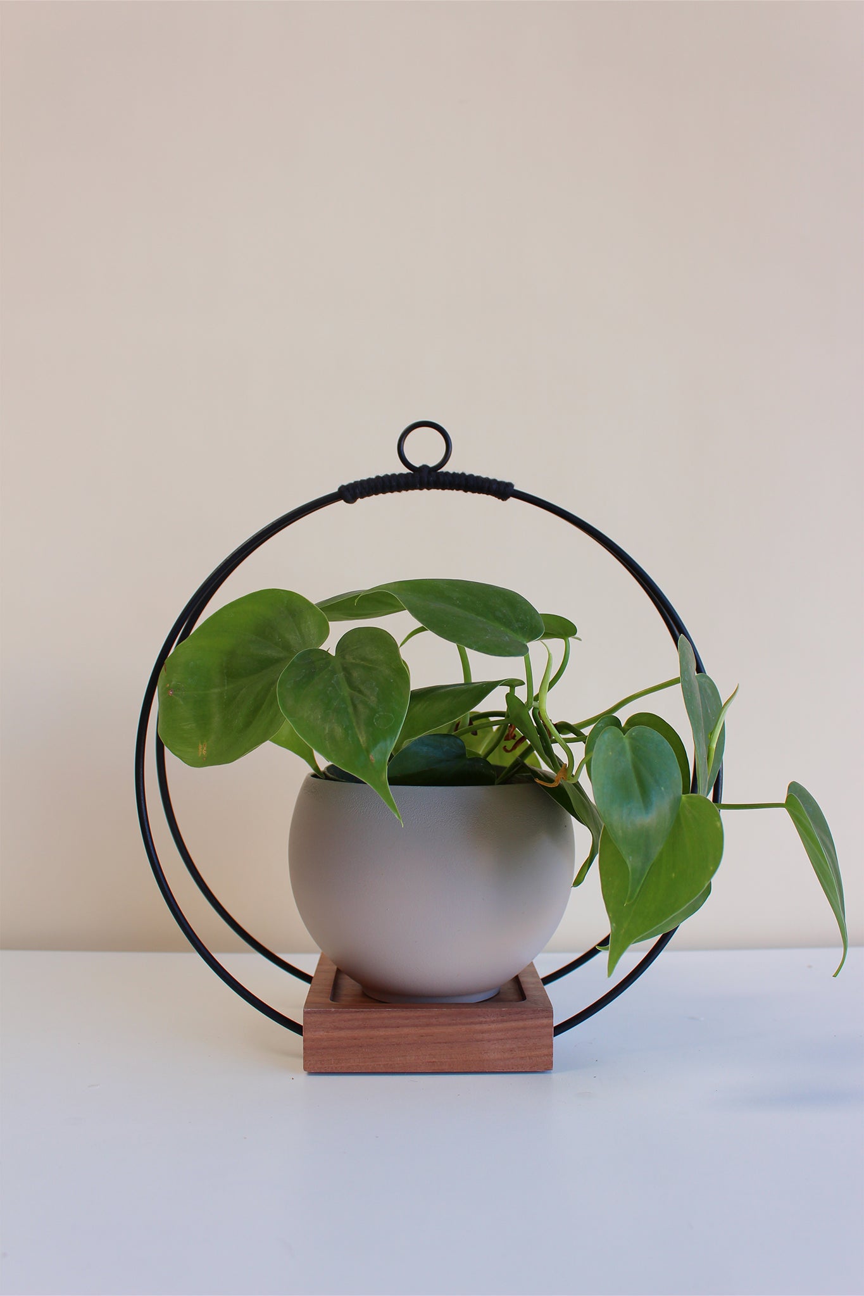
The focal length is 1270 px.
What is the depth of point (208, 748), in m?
0.523
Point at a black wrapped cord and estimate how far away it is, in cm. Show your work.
Pixel: (424, 483)
Edge pixels: (340, 486), (512, 482)
Apparent span = √((512 − 340)² + (486 − 482)²) = 172 px
Physical span ≈ 7.8 cm
Depth = focal length × physical span / apparent span = 1270 × 7.8 / 172 = 57.6 cm
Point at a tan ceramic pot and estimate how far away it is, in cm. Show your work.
Pixel: (429, 884)
Edge pixels: (292, 876), (569, 892)
Apparent span = √((569 − 292)² + (892 − 876)²) = 277 px
Physical span ≈ 12.2 cm
Depth = focal length × physical span / apparent span = 1270 × 12.2 / 277 = 55.9 cm
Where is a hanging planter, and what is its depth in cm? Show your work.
Pixel: (447, 787)
Edge pixels: (162, 652), (841, 963)
Apparent span = √((841 − 162)² + (963 − 652)²) = 747 px
Physical span ≈ 32.4 cm
Depth = focal length × physical span / apparent span = 1270 × 32.4 / 747 = 55.1 cm
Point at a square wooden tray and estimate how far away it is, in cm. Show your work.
Pixel: (423, 1029)
Edge pixels: (303, 1027), (549, 1032)
Apparent span = √((549 − 303)² + (1032 − 1027)²) = 246 px
Physical span ≈ 11.0 cm
Depth = focal length × physical span / apparent span = 1270 × 11.0 / 246 = 56.8 cm
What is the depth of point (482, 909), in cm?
55.1
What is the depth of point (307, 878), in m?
0.570
